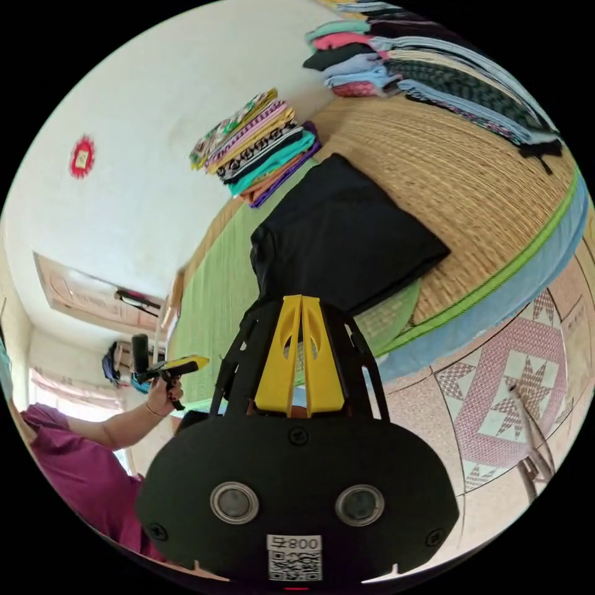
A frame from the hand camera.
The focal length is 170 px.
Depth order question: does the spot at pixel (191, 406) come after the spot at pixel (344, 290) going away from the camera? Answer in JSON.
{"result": true}
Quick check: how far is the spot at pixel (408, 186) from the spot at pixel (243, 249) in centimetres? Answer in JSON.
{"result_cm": 52}
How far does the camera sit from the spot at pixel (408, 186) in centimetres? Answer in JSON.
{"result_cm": 23}
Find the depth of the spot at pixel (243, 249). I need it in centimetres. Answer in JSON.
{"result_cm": 57}
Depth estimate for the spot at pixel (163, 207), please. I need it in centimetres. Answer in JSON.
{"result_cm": 84}
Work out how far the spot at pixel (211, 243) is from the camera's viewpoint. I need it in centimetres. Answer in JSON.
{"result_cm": 92}
